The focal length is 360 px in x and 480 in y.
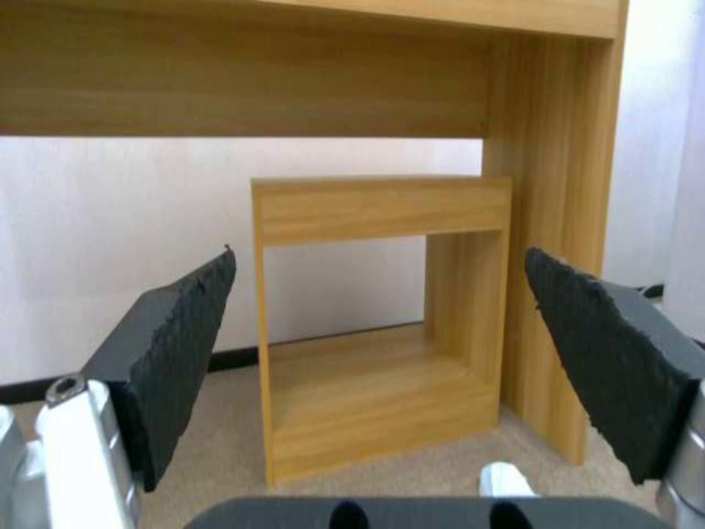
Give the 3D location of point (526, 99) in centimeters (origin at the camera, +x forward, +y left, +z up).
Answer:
(80.1, -39.8, 28.0)

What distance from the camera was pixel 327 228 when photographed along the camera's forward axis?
675mm

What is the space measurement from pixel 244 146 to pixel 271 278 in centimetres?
31.7

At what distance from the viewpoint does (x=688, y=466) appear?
7.0 cm

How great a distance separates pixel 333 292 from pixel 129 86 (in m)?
0.72

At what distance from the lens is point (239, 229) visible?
107.4 cm

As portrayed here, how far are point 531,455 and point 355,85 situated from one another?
74.7 centimetres

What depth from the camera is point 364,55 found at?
0.83 m

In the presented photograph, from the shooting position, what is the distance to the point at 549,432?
797 millimetres

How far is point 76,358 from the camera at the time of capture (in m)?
1.01

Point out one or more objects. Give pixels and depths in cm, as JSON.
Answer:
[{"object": "small wooden stool", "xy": [382, 212], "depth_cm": 69.7}]

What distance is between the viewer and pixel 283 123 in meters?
0.81

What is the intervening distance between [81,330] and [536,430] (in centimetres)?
122.4

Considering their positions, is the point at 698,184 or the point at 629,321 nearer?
the point at 629,321

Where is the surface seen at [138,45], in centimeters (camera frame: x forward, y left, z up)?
(70.9, 42.9, 33.0)

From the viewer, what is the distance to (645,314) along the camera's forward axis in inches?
3.35

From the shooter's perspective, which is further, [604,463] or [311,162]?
[311,162]

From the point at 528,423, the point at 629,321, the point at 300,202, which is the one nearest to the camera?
the point at 629,321
